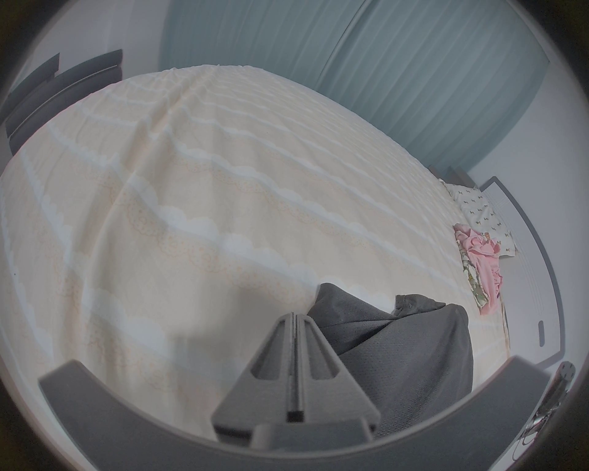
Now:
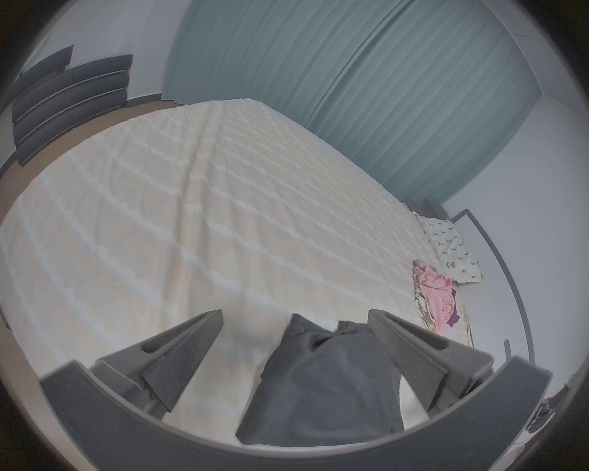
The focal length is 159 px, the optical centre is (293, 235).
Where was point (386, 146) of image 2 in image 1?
[405, 107]
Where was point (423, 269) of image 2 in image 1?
[468, 233]
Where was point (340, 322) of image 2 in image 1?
[398, 298]
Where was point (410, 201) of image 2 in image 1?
[434, 168]
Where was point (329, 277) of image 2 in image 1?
[372, 228]
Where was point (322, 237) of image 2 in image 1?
[352, 177]
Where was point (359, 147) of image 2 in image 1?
[375, 109]
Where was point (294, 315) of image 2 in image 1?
[323, 287]
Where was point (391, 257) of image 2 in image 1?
[433, 216]
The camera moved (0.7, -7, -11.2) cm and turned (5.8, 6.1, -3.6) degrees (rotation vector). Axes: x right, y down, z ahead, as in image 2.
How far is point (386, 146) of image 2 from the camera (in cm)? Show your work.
Same point in image 1: (405, 107)
Lens distortion: too large to triangulate
Depth by eye ≈ 116.8 cm
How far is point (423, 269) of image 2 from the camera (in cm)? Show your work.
Same point in image 1: (468, 233)
Lens distortion: too large to triangulate
Depth by eye ≈ 52.0 cm
